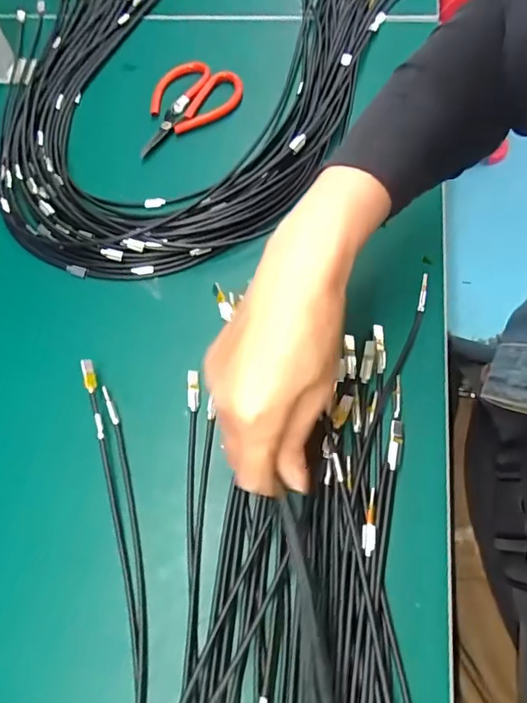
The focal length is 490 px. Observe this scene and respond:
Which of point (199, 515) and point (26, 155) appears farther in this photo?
point (26, 155)

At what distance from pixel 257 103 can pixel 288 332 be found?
0.482 m

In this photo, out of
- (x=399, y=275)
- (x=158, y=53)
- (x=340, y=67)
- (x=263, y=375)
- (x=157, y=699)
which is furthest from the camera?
(x=158, y=53)

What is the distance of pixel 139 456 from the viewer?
339mm

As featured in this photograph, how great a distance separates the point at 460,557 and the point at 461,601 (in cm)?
3.3

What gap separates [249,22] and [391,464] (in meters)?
0.491

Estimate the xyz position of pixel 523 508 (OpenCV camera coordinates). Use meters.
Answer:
(0.160, 0.097, 0.314)

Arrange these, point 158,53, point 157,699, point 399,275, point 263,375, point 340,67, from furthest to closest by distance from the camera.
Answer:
1. point 158,53
2. point 340,67
3. point 399,275
4. point 157,699
5. point 263,375

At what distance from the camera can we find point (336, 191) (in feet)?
0.853

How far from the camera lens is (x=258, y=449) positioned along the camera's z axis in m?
0.238

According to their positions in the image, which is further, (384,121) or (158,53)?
(158,53)

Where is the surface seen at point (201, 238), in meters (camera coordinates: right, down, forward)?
(-0.050, -0.090, 0.388)

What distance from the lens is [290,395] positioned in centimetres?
23.2

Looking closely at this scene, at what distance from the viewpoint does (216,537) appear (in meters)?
0.313

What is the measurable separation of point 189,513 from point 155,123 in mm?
366

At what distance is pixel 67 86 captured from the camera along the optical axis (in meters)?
0.484

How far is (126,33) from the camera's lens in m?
0.524

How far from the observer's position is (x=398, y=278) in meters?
0.397

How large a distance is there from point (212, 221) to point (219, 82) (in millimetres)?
179

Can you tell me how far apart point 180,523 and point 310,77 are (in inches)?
15.93

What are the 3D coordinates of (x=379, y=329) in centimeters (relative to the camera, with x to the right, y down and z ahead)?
(8.3, -1.6, 35.9)

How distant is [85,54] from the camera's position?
501mm

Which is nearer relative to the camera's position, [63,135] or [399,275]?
[399,275]
